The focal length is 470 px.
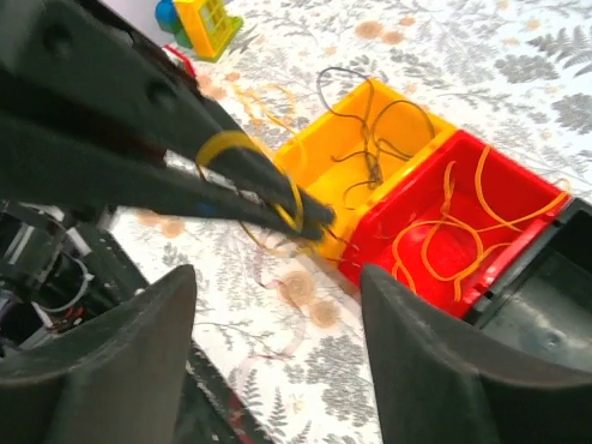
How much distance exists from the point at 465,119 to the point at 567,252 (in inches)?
7.90

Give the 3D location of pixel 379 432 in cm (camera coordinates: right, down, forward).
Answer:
(7.3, 18.4, 41.5)

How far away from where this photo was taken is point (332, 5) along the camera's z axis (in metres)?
0.730

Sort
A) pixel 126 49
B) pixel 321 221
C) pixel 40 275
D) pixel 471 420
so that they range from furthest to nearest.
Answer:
pixel 40 275, pixel 321 221, pixel 126 49, pixel 471 420

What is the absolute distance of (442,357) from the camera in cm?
7.8

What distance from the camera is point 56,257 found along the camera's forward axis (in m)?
0.472

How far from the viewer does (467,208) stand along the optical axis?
506mm

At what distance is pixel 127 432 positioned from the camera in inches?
3.32

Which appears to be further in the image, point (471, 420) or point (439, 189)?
point (439, 189)

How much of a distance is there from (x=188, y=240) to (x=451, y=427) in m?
0.504

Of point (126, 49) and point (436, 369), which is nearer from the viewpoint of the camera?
point (436, 369)

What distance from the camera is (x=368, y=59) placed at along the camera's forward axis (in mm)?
654

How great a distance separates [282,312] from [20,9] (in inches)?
16.10

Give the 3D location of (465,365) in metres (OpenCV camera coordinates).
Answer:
(0.026, 0.022, 0.073)

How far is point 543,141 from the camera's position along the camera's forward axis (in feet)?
1.760

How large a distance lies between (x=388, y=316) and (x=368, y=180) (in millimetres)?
445

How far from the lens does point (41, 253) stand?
0.441m

